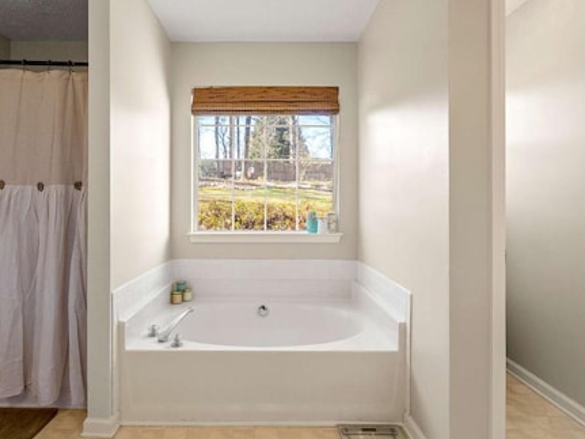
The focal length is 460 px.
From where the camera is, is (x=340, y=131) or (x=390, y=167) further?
(x=340, y=131)

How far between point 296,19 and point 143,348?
236 cm

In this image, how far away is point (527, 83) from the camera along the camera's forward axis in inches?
123

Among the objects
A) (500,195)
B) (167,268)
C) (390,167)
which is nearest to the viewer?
(500,195)

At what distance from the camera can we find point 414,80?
229cm

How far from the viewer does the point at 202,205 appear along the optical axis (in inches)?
147

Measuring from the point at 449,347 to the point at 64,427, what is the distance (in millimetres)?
1952

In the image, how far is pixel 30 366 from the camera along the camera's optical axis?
248 centimetres

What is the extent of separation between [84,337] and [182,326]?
71cm

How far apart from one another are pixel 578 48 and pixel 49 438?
3462 mm

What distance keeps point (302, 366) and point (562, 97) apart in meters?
2.14

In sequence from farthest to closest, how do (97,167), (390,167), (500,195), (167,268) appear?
(167,268) → (390,167) → (97,167) → (500,195)

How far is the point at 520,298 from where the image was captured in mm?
3279

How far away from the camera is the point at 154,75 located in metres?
3.03

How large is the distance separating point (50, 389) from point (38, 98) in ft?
5.24

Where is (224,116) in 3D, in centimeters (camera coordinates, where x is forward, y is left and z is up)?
(368, 56, 84)

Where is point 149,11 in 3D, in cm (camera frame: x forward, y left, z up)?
(290, 93, 136)

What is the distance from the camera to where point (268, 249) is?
145 inches

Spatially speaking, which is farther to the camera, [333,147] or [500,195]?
[333,147]

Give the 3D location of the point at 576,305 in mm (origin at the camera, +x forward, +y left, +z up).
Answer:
(2730, -1580, -476)

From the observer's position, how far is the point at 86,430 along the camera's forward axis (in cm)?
227

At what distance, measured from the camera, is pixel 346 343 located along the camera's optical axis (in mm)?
2598

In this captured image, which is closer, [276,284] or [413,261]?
[413,261]
